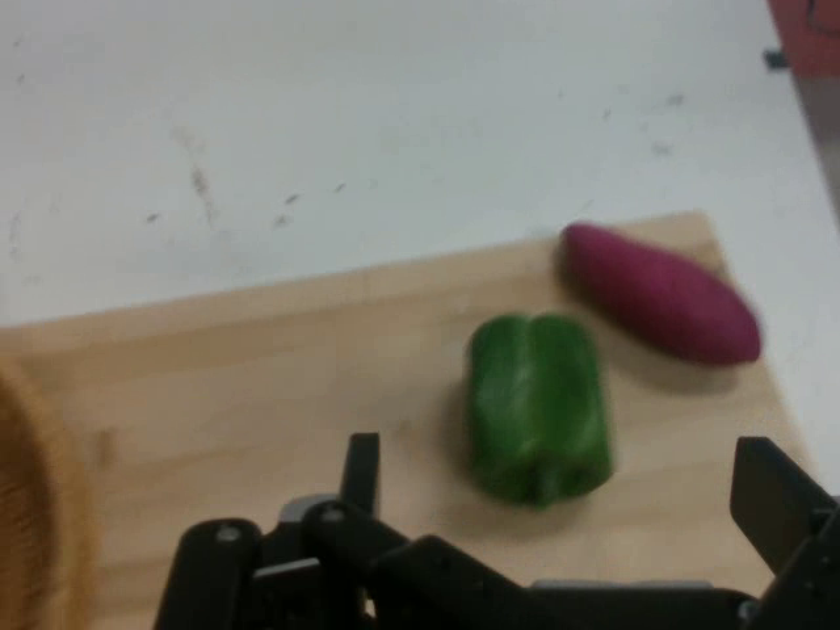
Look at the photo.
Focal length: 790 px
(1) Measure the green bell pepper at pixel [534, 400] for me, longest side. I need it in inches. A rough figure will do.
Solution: 3 inches
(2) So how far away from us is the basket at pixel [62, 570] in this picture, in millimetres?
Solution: 312 millimetres
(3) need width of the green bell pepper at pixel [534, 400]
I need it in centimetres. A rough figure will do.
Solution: 6 centimetres
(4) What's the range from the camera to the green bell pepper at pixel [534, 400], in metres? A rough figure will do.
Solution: 0.34 metres
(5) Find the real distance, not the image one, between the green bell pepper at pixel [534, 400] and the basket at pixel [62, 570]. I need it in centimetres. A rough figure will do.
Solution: 20 centimetres
